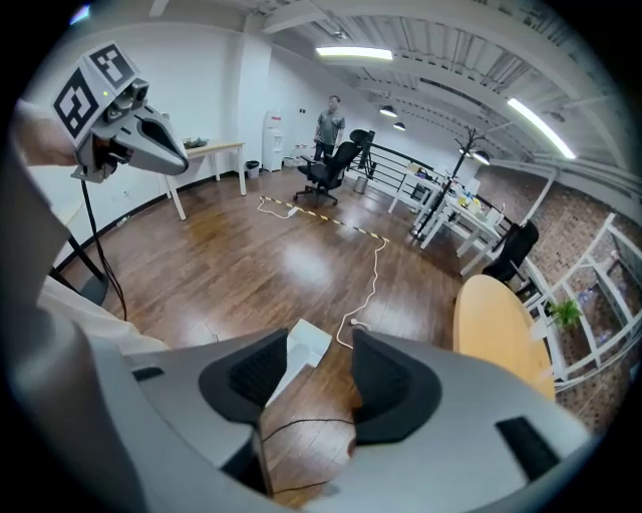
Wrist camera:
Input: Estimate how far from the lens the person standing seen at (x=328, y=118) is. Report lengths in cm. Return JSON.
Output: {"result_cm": 224}
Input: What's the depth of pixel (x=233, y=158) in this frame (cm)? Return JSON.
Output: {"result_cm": 229}
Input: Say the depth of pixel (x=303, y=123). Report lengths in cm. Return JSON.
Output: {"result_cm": 297}
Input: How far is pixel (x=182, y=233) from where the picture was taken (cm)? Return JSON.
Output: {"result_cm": 127}
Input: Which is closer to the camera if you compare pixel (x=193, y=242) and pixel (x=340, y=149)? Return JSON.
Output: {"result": "pixel (x=193, y=242)"}
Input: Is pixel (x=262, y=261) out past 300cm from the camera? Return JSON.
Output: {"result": false}
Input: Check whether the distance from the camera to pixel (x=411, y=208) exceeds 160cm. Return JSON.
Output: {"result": true}
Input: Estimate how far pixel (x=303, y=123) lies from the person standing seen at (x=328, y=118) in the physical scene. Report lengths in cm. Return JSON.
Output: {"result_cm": 113}
